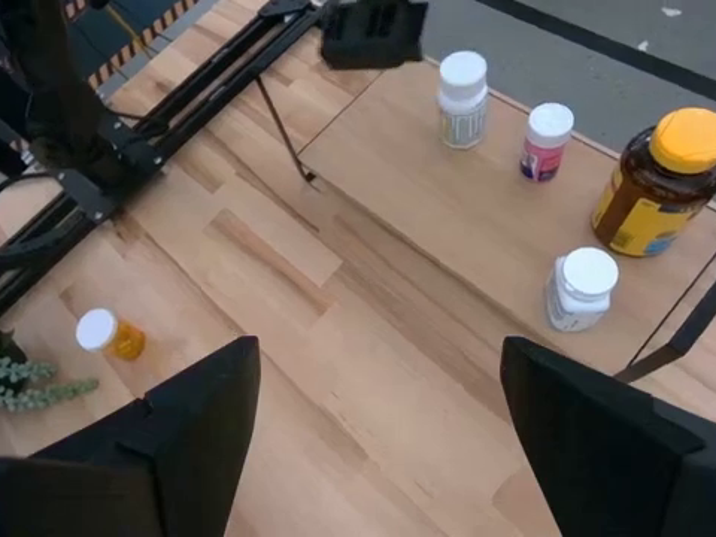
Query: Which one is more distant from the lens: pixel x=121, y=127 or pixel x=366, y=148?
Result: pixel x=121, y=127
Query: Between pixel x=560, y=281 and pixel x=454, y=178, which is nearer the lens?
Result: pixel x=560, y=281
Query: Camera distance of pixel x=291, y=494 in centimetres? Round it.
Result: 47
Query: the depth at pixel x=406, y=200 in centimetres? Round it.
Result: 53
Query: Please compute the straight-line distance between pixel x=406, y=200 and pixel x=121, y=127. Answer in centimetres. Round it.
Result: 43
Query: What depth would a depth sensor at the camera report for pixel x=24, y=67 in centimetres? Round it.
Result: 44
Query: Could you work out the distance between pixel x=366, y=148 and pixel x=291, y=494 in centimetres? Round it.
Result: 38
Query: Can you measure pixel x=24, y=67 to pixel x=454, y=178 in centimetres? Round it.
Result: 43
